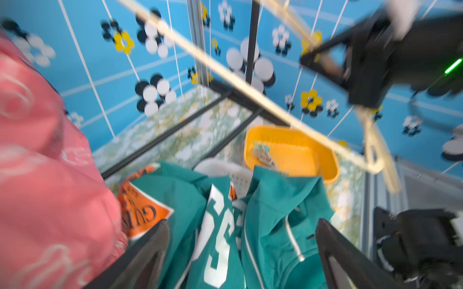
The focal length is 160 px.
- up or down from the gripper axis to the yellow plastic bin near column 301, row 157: down
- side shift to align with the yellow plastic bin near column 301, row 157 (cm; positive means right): +19
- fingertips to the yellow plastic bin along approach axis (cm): 36
